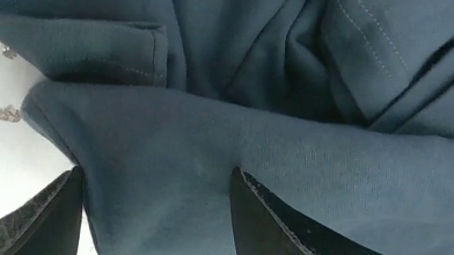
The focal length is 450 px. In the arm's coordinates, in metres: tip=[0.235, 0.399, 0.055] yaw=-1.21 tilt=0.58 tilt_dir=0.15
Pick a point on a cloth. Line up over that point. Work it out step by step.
Cloth: at (298, 13)
Where the gripper would land: (155, 182)
Error right in the image ≈ 0.058 m
Error up in the image ≈ 0.051 m
Image right, in the arm's axes = (cos(yaw), sin(yaw)) = (cos(-1.21), sin(-1.21)) = (0.353, -0.936)
Image up, in the arm's axes = (-sin(yaw), cos(yaw)) = (0.936, 0.353)
Move = error right * image right + error up * image up = 0.058 * (0.353, -0.936) + 0.051 * (0.936, 0.353) = (0.068, -0.036) m
Target = tip + move = (0.235, 0.399) + (0.068, -0.036) = (0.303, 0.363) m
Length of the move = sqrt(0.068^2 + (-0.036)^2) = 0.077 m
Already lined up (within 0.02 m)? 0.077 >= 0.02, so no
